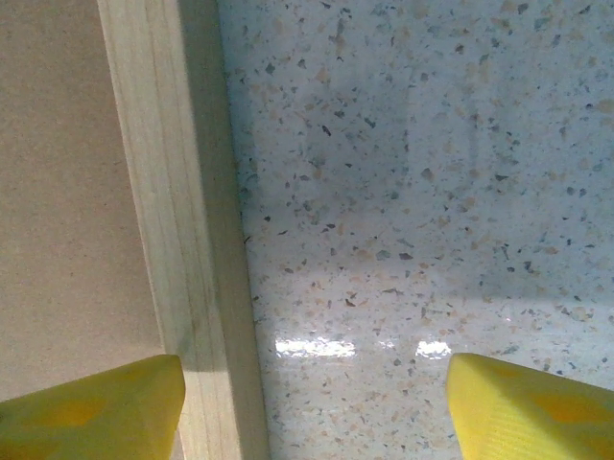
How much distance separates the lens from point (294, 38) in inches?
3.87

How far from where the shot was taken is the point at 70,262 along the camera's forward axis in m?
0.12

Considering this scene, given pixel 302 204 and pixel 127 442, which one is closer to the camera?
pixel 127 442

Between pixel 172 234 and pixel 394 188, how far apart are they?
6.1cm

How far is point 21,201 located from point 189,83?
2.95 inches

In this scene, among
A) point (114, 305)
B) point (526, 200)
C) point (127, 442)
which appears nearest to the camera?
point (127, 442)

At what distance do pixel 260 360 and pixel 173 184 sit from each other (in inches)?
2.56

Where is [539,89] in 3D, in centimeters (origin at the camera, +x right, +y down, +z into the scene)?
(5.9, -3.7, 9.5)

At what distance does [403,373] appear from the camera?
0.391 feet

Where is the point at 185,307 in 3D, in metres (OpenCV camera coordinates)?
(-0.032, 0.019, 0.099)

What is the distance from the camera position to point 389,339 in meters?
0.12

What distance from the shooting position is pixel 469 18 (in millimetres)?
93

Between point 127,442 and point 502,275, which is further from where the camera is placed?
point 502,275

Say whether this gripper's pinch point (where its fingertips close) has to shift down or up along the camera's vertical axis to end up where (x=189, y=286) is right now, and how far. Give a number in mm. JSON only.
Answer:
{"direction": "up", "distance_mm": 21}

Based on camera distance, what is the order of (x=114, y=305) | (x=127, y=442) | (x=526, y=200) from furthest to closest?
(x=114, y=305) → (x=526, y=200) → (x=127, y=442)

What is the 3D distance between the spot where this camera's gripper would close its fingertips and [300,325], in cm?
2.7

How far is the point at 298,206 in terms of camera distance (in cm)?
11.0

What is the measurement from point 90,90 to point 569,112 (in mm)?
131

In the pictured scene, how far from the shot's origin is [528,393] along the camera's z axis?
0.07m

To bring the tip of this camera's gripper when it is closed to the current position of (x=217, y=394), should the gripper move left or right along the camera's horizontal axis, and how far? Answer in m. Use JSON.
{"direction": "left", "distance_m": 0.026}

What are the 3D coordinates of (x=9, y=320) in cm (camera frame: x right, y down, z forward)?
(-10.4, 3.0, 13.0)

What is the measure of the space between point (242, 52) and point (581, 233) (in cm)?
10.5

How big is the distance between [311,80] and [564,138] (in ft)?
0.22

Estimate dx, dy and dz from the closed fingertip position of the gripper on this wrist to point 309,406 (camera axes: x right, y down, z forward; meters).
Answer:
(-0.001, 0.024, 0.034)

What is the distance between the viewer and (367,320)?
0.12 metres

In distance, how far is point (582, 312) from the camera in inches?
4.23

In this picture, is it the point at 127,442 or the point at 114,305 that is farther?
the point at 114,305
